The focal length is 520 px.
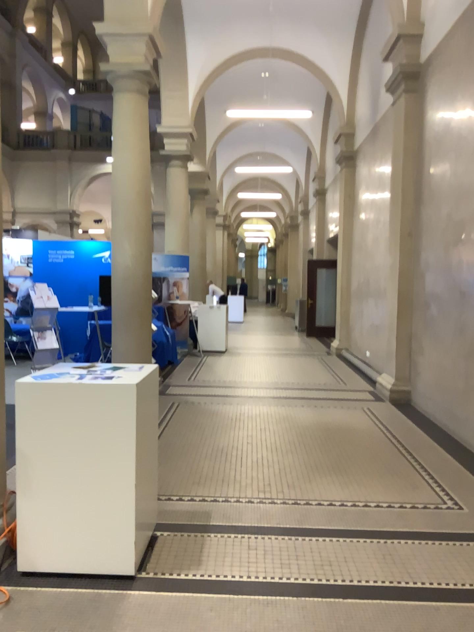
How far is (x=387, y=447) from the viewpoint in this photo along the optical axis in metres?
4.72

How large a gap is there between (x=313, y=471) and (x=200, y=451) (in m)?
1.01

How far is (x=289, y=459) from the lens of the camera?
173 inches

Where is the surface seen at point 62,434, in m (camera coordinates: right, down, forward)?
(-0.86, 0.62, 2.60)

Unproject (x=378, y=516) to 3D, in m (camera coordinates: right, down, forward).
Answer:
(0.92, 1.34, 3.38)

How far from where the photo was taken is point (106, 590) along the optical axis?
2498 millimetres

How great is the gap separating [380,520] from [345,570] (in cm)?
67

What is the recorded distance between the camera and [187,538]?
9.92ft

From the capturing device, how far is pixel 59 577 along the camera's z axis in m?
2.60

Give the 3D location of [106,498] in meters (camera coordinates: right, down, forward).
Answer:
(-0.65, 0.94, 2.61)

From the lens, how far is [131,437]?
259cm

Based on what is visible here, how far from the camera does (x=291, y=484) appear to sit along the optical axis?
12.7 ft

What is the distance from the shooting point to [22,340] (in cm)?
309

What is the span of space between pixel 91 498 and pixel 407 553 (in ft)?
5.77

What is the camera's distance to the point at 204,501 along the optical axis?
11.7ft

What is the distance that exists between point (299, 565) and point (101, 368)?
1489mm
